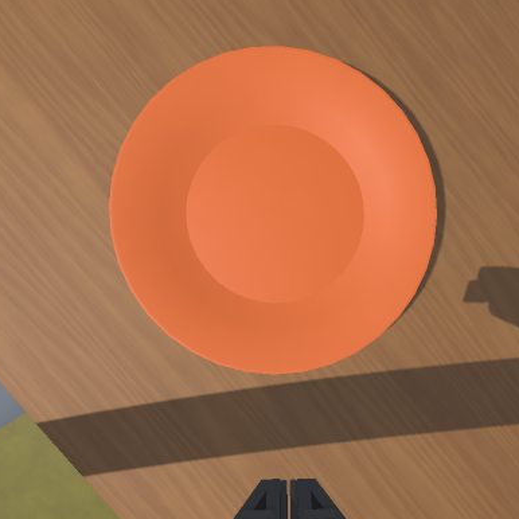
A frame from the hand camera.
Move the end effector until it points at the point at (59, 58) — how far in each direction, sideways and vertical? Left by 7.4 inches; up by 3.8 inches
I need the distance from the fingertips to the plate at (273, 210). 10.6 inches
How far is the point at (188, 390) displaced sideways from the gripper fingers? Left by 3.3 inches
By how much should the gripper move forward to bring its tips level with the point at (188, 390)? 7.7 inches
